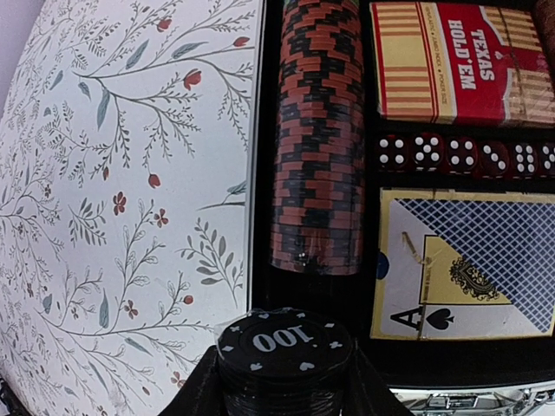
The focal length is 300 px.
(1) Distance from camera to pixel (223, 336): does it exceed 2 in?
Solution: yes
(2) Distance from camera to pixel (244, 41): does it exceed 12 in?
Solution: no
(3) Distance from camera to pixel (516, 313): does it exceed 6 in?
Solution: no
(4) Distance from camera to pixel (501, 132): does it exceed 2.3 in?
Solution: yes
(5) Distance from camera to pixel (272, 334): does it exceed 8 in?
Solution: no
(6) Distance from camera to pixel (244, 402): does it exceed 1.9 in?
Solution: yes
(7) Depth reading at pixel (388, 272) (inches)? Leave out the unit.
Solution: 4.5
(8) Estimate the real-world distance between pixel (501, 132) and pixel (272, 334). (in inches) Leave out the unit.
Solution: 5.0
